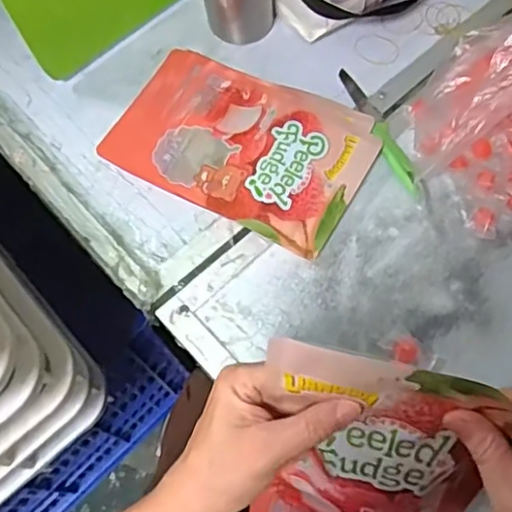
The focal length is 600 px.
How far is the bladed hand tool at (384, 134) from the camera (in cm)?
65.2
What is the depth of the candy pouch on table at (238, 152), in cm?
63.7
